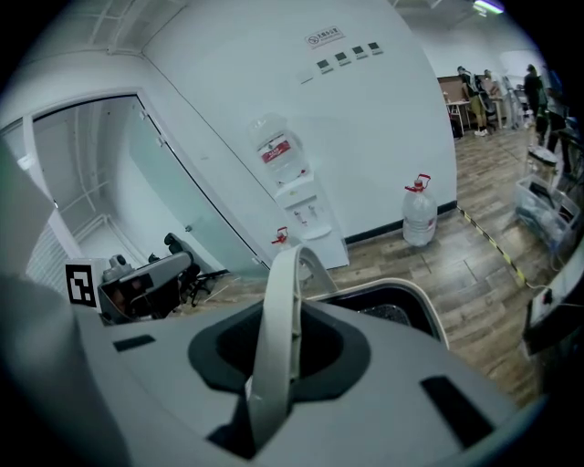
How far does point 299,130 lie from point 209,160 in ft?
2.57

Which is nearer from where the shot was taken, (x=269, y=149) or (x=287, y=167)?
(x=269, y=149)

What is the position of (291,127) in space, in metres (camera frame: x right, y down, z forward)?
(0.012, -0.734, 0.814)

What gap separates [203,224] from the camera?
1.25m

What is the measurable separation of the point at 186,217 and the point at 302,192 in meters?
1.29

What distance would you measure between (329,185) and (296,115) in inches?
22.14

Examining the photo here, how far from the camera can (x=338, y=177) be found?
0.97 metres

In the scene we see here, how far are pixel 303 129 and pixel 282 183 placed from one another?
1.352ft

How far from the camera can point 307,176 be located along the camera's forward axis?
2.712ft

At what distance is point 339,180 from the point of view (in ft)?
3.21

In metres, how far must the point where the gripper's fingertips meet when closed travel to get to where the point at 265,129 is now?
0.85

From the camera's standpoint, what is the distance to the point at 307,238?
1.02 meters

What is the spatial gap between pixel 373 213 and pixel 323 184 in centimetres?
51.2

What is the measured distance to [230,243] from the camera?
127.8cm

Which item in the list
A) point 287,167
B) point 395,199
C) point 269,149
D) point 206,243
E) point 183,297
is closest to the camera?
point 269,149

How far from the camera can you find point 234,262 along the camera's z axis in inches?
61.38

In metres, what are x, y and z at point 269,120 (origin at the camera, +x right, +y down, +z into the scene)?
(-0.111, -0.622, 0.632)

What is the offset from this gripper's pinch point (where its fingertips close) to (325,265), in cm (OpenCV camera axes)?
(32.2, 23.2, 108.3)

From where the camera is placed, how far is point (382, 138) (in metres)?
0.72

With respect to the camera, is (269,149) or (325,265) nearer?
(269,149)

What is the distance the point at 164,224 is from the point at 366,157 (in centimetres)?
274.6

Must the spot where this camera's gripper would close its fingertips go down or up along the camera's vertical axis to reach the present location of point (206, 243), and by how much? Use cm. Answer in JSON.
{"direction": "down", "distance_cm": 6.9}

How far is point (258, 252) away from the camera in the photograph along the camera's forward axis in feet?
4.19

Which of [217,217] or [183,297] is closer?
[217,217]

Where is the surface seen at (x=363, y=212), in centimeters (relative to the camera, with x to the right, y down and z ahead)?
(63.5, -18.0, 110.1)

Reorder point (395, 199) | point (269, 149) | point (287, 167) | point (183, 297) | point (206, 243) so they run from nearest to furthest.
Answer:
point (269, 149)
point (287, 167)
point (395, 199)
point (206, 243)
point (183, 297)

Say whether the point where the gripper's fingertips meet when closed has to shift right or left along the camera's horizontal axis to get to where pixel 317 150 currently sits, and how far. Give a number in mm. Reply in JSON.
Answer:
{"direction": "right", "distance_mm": 199}
